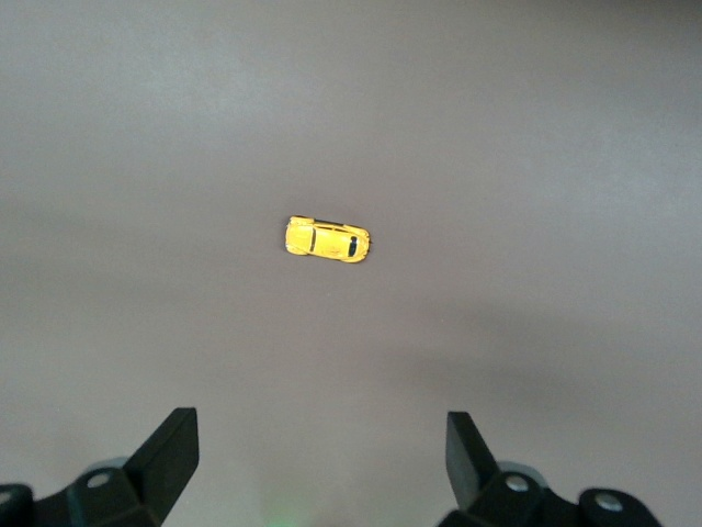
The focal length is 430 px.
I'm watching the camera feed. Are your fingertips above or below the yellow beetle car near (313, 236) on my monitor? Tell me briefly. In the photo, the fingertips are below the yellow beetle car near (313, 236).
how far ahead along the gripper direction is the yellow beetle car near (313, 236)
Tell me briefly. Around 37.4 cm forward.
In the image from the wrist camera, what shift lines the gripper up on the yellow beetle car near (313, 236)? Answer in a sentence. Shift 3.6 cm to the left and 5.2 cm up.
